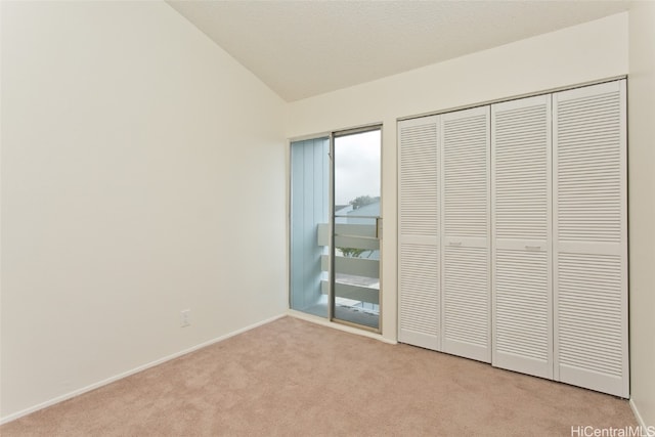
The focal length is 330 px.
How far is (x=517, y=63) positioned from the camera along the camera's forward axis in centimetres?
237

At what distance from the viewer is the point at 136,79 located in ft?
8.11

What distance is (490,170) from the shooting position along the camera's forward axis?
2520 mm

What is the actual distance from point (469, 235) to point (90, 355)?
9.39 feet

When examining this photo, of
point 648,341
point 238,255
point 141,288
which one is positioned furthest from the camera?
point 238,255

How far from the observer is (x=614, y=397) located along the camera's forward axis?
2.05 m

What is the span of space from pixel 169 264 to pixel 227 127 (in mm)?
1371

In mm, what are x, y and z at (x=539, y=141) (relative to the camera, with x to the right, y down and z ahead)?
(1488, -538, 2316)

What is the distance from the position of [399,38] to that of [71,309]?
9.82ft

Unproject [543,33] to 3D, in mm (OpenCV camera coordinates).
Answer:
(1481, -1267, 2262)

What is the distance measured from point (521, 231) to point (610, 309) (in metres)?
0.69

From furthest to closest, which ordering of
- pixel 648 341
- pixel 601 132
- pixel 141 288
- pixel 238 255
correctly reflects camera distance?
pixel 238 255, pixel 141 288, pixel 601 132, pixel 648 341

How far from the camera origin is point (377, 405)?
2.01m

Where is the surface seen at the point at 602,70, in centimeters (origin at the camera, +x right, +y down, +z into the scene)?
(174, -94, 209)

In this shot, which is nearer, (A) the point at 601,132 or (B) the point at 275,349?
(A) the point at 601,132

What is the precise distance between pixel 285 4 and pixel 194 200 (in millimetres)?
1704

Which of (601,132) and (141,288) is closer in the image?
(601,132)

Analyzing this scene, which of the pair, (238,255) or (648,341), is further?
(238,255)

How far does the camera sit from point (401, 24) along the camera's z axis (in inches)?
94.3

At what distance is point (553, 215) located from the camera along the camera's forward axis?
2273 mm

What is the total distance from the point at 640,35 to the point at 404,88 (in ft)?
4.95

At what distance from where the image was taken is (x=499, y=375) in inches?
93.3

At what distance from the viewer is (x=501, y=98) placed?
2.44 m
